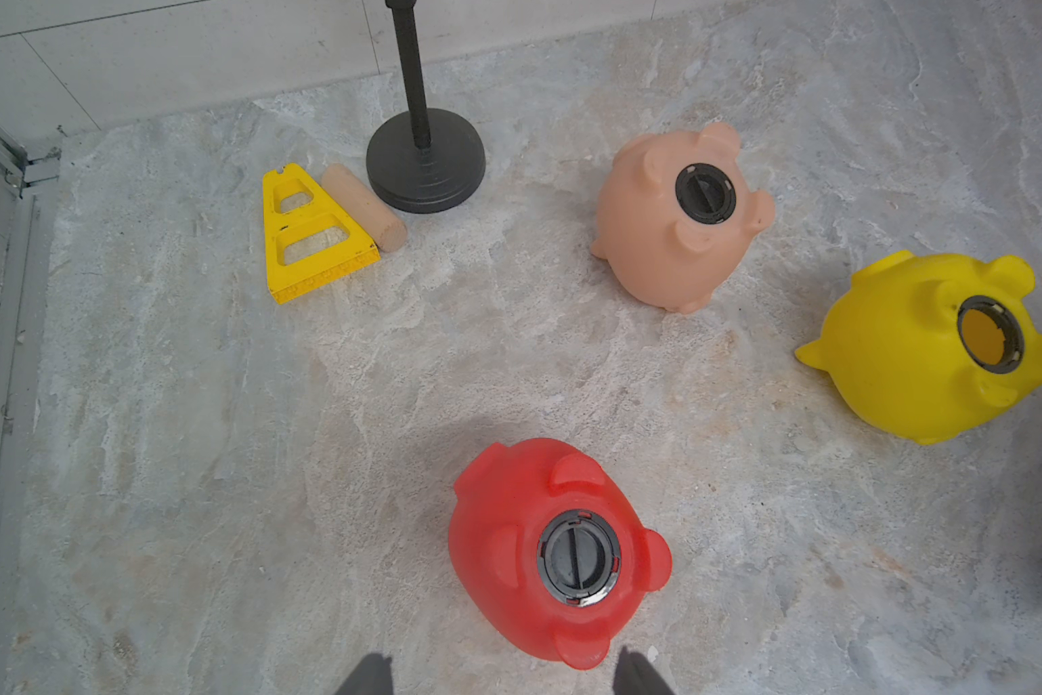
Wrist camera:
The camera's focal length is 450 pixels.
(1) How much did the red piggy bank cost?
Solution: Can't tell from the photo.
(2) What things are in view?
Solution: Three piggy banks, a yellow wedge-shaped piece with cutouts, a wooden cylinder, and a black stand with a round base on a grey floor.
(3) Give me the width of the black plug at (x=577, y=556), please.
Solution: About 4.2 centimeters across.
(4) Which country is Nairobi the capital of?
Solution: Kenya
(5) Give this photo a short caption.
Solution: Upturned piggy banks on a marbled floor
